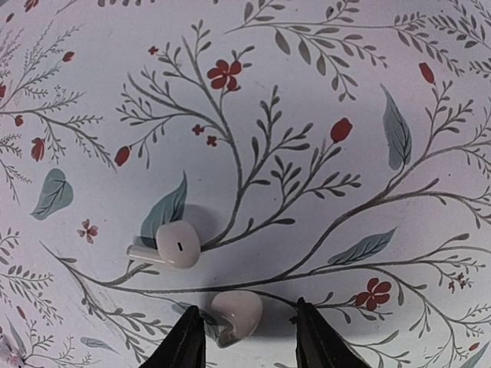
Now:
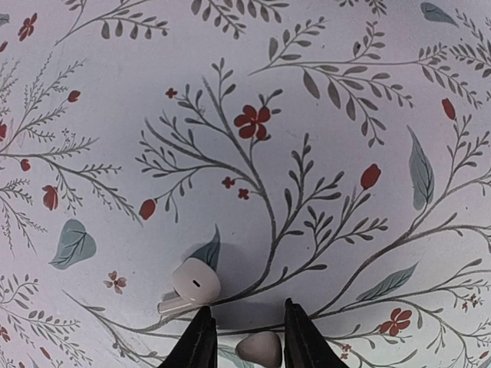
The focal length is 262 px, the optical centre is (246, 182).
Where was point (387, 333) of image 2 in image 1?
[364, 307]
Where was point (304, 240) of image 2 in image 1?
[270, 190]
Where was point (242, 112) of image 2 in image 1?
[215, 65]
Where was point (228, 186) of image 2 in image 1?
[197, 133]
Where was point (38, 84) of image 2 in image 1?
[38, 48]
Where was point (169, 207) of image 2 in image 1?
[142, 153]
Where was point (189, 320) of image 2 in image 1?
[154, 273]
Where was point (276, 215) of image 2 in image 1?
[243, 162]
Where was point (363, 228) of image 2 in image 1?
[333, 182]
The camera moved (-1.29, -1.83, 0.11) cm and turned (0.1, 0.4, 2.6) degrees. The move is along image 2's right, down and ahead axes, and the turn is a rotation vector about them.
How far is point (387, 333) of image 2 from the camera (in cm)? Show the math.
Match in image 1: (364, 307)
Lens distortion: too large to triangulate
Estimated depth ≈ 9.3 cm
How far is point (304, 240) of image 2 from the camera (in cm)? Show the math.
Match in image 1: (270, 190)
Lens distortion: small
Corrected for the turn = (270, 190) rotated by (-0.1, -0.4, -2.6) degrees = (269, 189)
Shift in y = 189 - 240 = -51 px
Pixels from centre = 189 - 182 = 7 px
Depth = (focal length · move down - pixels from centre · move ahead) / shift = (262 · (-1.83) - 7 · 0.11) / (-51) = (-479.46 - 0.77) / (-51) = -480.23 / (-51) = 9.4 cm
